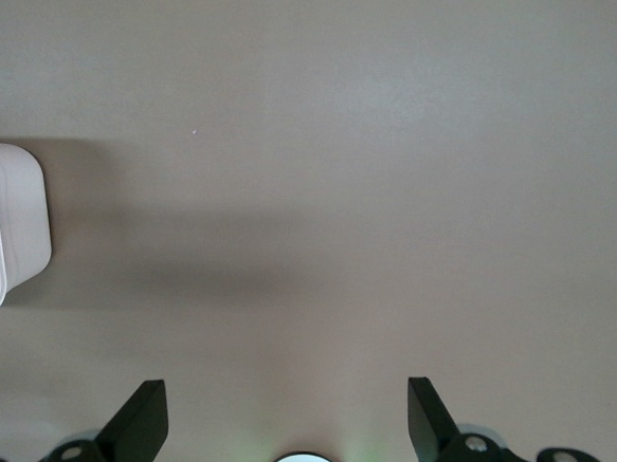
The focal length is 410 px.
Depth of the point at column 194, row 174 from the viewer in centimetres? 59.9 cm
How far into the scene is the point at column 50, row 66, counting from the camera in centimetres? 57.3 cm
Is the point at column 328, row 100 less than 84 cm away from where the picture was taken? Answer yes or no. Yes
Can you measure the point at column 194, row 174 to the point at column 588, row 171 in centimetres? 56.8 cm
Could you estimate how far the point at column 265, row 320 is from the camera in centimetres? 64.1 cm
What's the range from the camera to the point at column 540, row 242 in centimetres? 60.0 cm
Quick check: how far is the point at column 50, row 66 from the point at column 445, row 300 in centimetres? 66.3 cm
